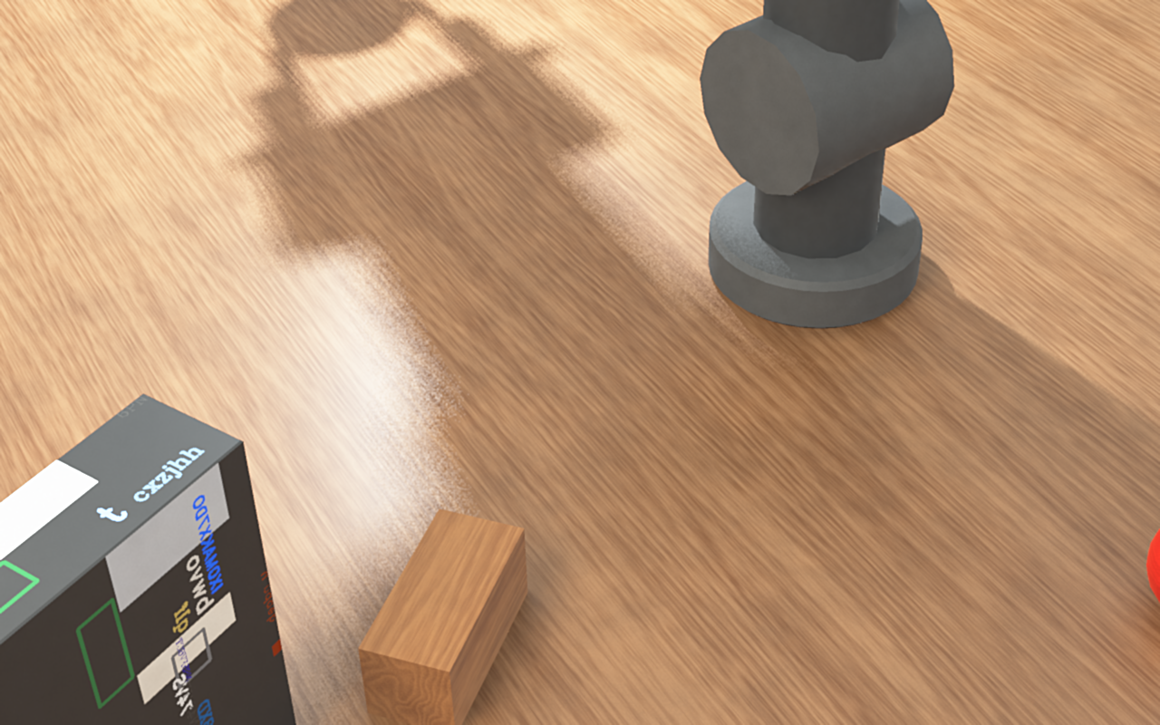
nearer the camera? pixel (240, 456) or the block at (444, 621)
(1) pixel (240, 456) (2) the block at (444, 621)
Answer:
1
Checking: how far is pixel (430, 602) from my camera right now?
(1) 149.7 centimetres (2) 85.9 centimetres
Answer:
2
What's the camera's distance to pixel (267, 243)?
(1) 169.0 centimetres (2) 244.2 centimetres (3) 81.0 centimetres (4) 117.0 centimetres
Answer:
4
